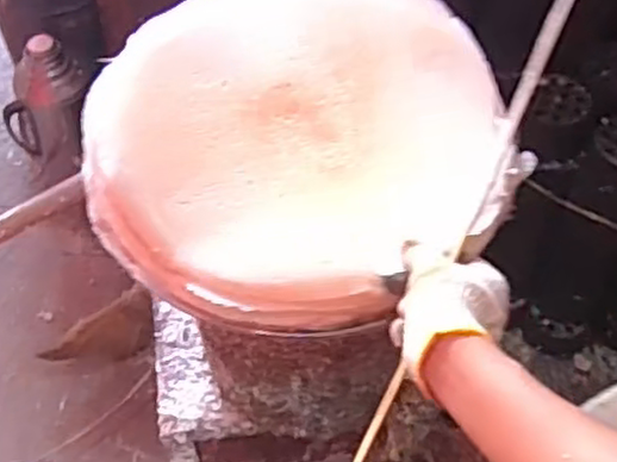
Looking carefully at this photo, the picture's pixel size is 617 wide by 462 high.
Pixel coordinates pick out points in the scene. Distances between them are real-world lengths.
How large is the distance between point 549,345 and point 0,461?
40.44 inches

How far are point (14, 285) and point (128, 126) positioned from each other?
1.04 m

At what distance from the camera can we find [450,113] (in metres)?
0.74

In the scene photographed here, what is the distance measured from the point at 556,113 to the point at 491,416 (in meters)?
0.81

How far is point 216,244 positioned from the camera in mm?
658

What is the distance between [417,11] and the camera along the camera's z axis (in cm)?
78.1

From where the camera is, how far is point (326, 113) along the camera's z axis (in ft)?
2.44

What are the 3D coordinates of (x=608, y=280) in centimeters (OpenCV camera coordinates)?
(54.2, 8.7, 148.6)

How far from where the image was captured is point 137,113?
0.70 m

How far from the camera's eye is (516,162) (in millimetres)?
713

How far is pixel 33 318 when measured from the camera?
1.58 meters

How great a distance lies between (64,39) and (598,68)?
1.09m

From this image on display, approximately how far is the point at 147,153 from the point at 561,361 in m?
1.12

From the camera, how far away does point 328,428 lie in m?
0.95

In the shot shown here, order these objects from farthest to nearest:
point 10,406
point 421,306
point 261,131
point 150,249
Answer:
point 10,406
point 261,131
point 150,249
point 421,306

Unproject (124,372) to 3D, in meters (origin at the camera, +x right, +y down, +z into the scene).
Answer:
(-0.360, 0.274, 1.562)

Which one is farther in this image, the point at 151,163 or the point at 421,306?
the point at 151,163

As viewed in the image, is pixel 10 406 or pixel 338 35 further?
pixel 10 406

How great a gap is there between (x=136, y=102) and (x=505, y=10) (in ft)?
1.98

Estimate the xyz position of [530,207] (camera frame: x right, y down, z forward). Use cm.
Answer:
(38.9, -4.2, 142.4)

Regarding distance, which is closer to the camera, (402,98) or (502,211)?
(502,211)

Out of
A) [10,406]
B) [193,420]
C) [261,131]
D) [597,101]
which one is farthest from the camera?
[10,406]

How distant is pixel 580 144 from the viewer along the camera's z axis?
119.4 cm
